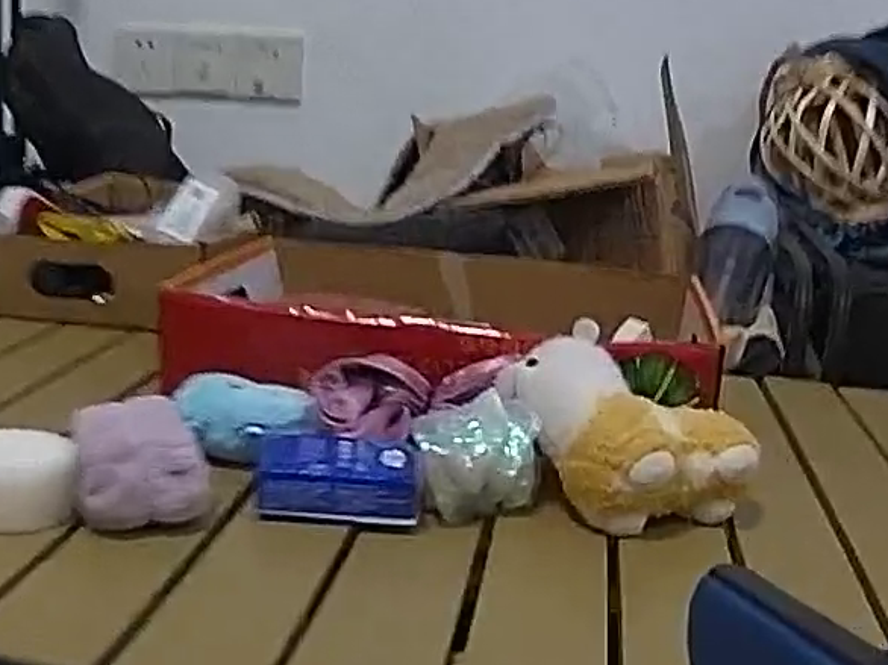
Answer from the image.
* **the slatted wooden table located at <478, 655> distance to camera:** 39.5 cm
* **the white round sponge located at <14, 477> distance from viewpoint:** 47.4 cm
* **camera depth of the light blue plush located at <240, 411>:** 56.8 cm
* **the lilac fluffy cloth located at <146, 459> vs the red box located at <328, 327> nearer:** The lilac fluffy cloth
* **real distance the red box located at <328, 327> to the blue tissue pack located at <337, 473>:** 14.1 cm
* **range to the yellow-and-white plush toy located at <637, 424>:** 50.0 cm
